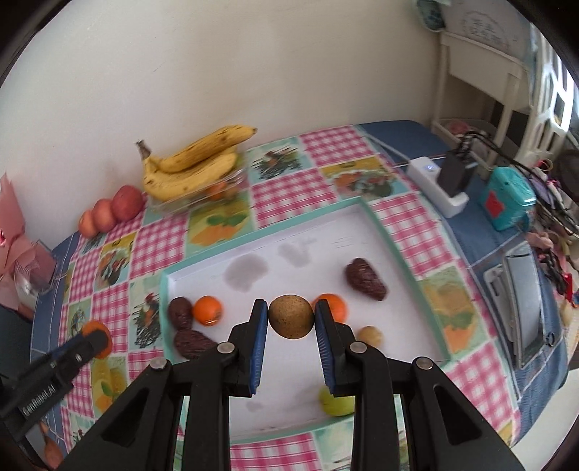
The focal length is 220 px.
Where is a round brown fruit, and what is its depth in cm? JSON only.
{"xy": [291, 316], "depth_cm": 10.9}
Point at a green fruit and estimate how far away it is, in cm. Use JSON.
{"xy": [336, 403], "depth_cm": 15.7}
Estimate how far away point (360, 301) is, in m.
0.23
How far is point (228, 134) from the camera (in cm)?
31.2
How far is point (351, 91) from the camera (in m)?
0.38
